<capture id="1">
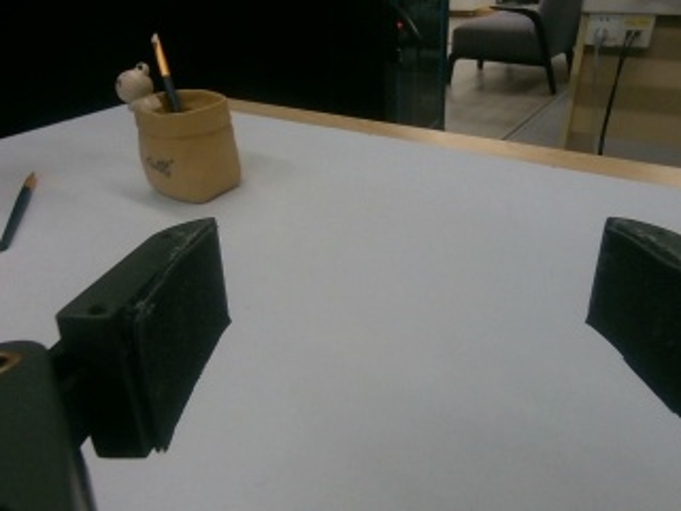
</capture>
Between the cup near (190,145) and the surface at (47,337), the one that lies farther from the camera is the cup near (190,145).
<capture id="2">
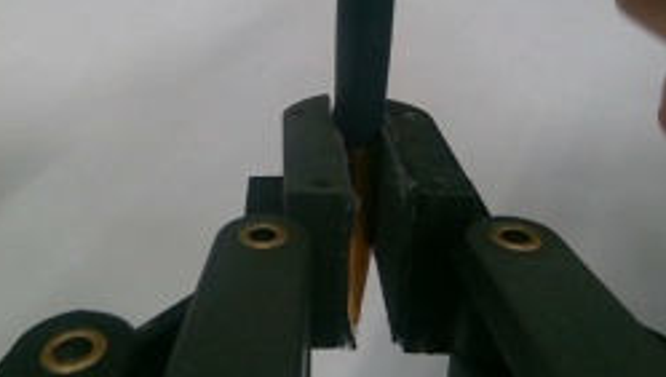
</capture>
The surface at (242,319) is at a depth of 6.1 centimetres.
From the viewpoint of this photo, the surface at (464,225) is 8.3 centimetres away.
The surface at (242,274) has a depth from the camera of 6.8 centimetres.
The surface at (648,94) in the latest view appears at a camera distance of 30.6 centimetres.
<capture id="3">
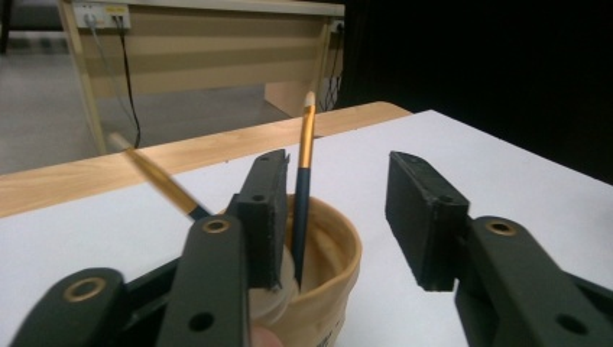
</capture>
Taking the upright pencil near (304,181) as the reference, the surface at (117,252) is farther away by 7.9 centimetres.
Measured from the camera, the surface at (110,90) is 127.2 centimetres away.
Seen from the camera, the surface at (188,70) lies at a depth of 142.4 centimetres.
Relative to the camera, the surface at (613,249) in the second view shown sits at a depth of 23.1 centimetres.
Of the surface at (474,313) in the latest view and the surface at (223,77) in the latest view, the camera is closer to the surface at (474,313) in the latest view.
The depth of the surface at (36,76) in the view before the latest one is 22.7 centimetres.
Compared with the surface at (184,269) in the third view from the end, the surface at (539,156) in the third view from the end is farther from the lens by 40.3 centimetres.
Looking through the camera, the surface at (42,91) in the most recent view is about 206.0 centimetres away.
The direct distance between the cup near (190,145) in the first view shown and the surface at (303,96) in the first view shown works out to 119.9 centimetres.
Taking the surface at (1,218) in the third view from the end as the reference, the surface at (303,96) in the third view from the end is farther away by 109.1 centimetres.
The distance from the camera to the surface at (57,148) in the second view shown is 20.5 centimetres.
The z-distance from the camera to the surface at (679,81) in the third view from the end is 122.5 centimetres.
